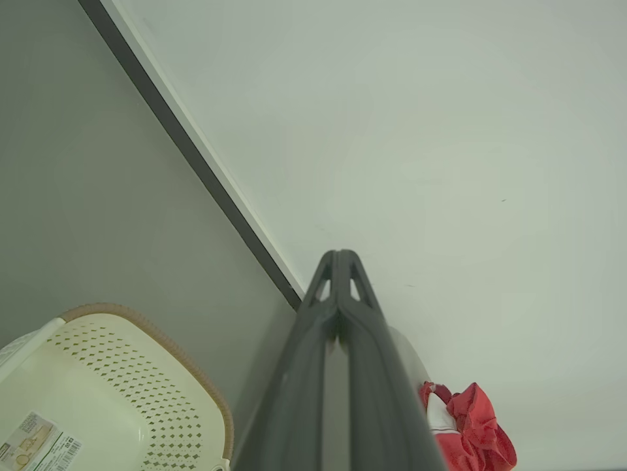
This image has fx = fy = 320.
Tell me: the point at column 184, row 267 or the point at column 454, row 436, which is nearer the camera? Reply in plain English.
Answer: Looks like the point at column 454, row 436.
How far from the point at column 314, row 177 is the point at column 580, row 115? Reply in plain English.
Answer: Straight line: 48.1cm.
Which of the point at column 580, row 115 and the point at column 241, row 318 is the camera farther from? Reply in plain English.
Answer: The point at column 241, row 318, I'd say.
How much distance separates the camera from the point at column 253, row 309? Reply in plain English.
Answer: 76.4cm.
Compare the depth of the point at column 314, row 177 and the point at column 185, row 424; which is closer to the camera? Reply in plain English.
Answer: The point at column 185, row 424 is closer.
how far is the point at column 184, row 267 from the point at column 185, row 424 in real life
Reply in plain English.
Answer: ~27.9cm
